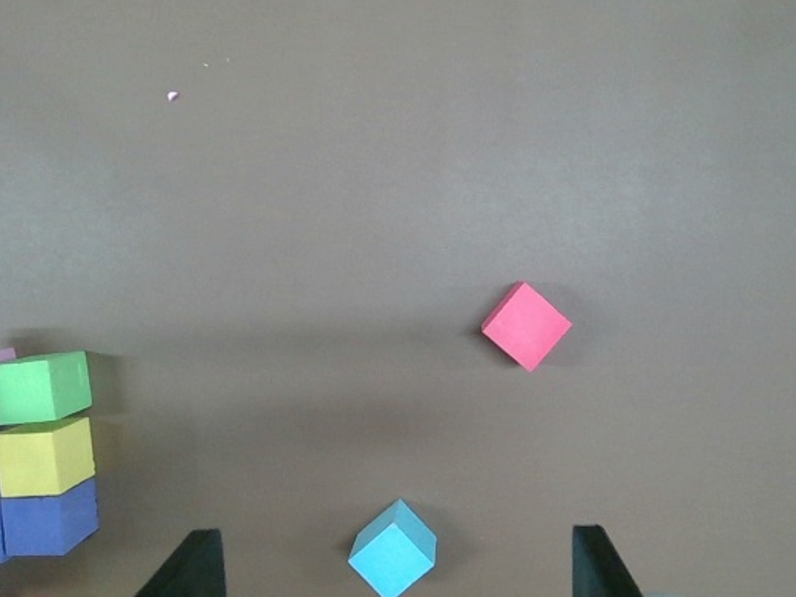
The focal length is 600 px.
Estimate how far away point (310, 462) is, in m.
0.62
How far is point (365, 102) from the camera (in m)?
0.59
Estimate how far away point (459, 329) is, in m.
0.60
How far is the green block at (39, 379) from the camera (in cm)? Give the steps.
Physical size ~ 6.3 cm
Edge pixels: (37, 356), (44, 421)
Size in pixels = sqrt((44 - 37)**2 + (421 - 356)**2) = 65 px
Distance = focal length * physical size / size in pixels = 600 * 6.3 / 65 = 58.2 cm
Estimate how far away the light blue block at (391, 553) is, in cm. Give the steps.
Physical size ~ 7.8 cm
Edge pixels: (365, 578), (424, 524)
Size in pixels = sqrt((424 - 365)**2 + (578 - 524)**2) = 80 px
Distance = focal length * physical size / size in pixels = 600 * 7.8 / 80 = 58.5 cm
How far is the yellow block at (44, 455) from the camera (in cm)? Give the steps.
Physical size ~ 6.8 cm
Edge pixels: (40, 424), (49, 494)
Size in pixels = sqrt((49 - 40)**2 + (494 - 424)**2) = 71 px
Distance = focal length * physical size / size in pixels = 600 * 6.8 / 71 = 57.5 cm
